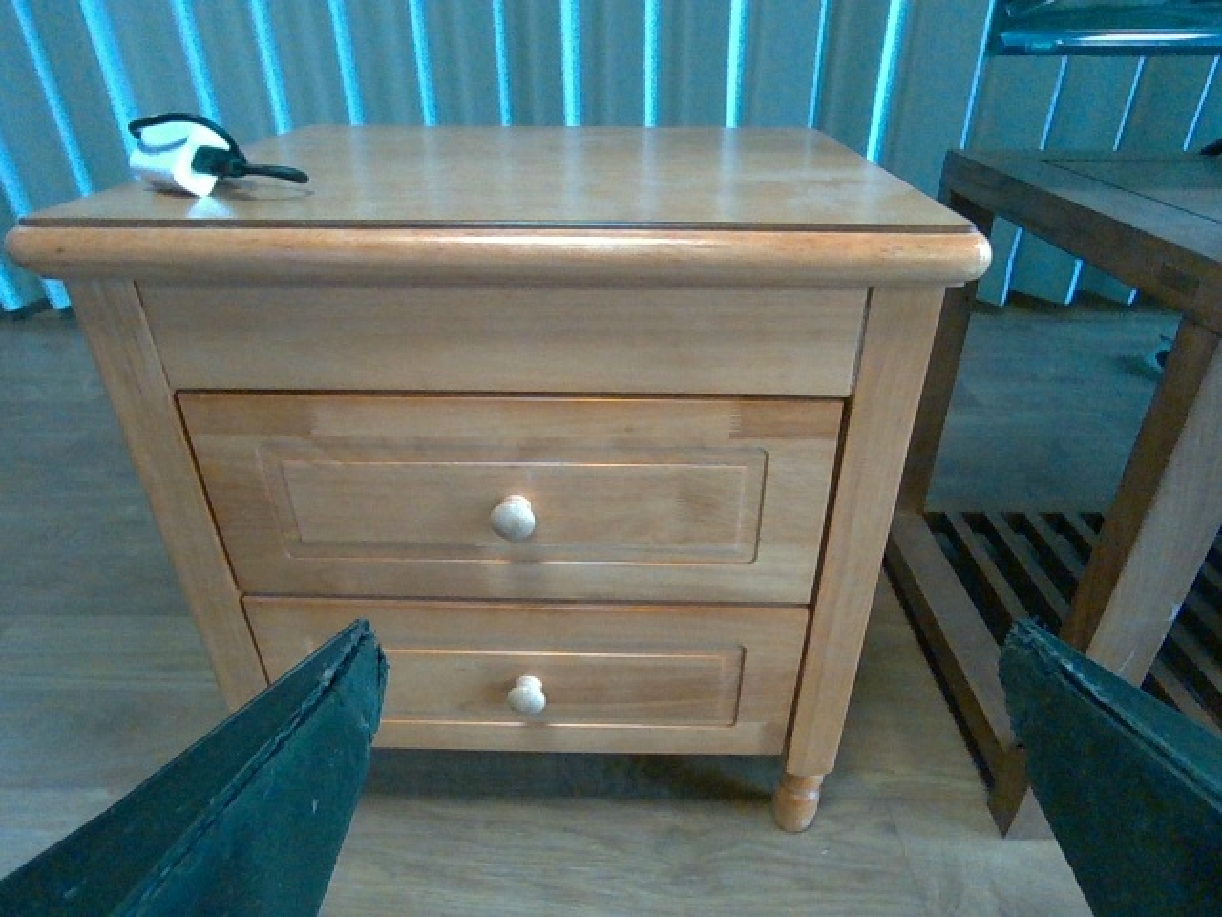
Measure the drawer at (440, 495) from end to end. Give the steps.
Physical size ≈ 36.9 cm
Endpoints: (207, 492), (826, 502)
Apparent size = √((826 - 207)² + (502 - 492)²) = 619 px
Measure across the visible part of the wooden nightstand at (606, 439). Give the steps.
Physical size ≈ 46.0 cm
Endpoints: (87, 330), (894, 500)
Apparent size = √((894 - 87)² + (500 - 330)²) = 825 px
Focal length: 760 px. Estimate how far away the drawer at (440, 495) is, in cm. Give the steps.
Depth = focal length × physical size / apparent size = 760 × 36.9 / 619 = 45.3 cm
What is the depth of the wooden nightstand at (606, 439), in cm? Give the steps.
Depth = focal length × physical size / apparent size = 760 × 46.0 / 825 = 42.4 cm
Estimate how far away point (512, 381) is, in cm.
41.3
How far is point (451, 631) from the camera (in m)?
0.505
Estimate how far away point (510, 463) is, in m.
0.436
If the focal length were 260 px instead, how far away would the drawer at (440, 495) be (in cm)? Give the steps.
Depth = focal length × physical size / apparent size = 260 × 36.9 / 619 = 15.5 cm
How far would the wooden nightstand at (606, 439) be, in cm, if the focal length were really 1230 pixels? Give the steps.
Depth = focal length × physical size / apparent size = 1230 × 46.0 / 825 = 68.6 cm
